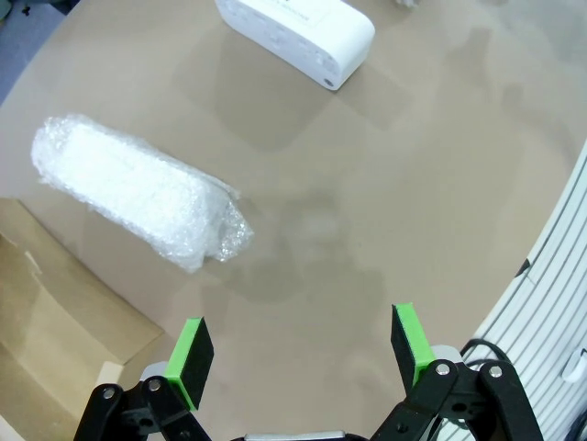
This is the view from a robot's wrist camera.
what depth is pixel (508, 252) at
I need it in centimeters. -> 28.6cm.
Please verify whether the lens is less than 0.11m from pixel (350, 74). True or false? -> False.
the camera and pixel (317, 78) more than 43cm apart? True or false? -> False.
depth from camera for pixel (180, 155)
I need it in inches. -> 11.3in.
